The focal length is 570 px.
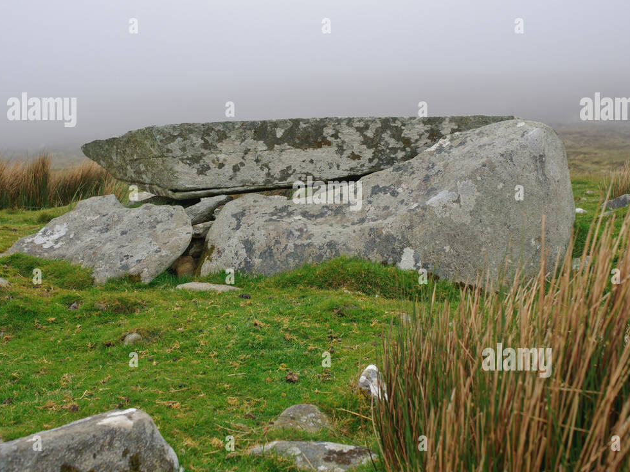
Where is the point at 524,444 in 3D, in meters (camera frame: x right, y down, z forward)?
(0.93, 0.92, 2.52)

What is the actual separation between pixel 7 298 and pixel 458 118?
7.41 metres

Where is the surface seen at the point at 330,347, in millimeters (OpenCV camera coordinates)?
(164, 1197, 6170)

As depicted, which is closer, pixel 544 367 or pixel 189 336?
pixel 544 367

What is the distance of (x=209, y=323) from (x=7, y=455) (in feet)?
11.9

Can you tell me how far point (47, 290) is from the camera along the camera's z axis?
8.10 meters

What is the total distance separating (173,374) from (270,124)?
18.0ft

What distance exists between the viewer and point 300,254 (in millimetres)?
8726

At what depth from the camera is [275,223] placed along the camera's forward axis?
916 cm

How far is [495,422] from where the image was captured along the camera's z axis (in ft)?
8.50

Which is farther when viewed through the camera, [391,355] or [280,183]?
[280,183]

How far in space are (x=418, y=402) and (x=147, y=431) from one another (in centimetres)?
160

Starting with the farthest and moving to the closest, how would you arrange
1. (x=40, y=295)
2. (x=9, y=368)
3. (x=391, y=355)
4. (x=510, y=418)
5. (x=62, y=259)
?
(x=62, y=259), (x=40, y=295), (x=9, y=368), (x=391, y=355), (x=510, y=418)

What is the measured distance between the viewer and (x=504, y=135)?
8.74 m

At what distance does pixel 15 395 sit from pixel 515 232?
255 inches

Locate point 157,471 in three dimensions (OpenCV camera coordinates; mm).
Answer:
(-902, 1345, 3312)

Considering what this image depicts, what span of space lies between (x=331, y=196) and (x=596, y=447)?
25.1ft

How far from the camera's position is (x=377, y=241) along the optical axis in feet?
27.5

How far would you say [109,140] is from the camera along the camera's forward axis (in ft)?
35.4

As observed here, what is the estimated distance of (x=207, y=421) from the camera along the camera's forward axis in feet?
15.1

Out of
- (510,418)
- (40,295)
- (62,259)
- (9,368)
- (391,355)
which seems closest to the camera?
(510,418)

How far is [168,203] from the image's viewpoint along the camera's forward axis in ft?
36.6

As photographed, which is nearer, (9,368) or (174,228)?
(9,368)
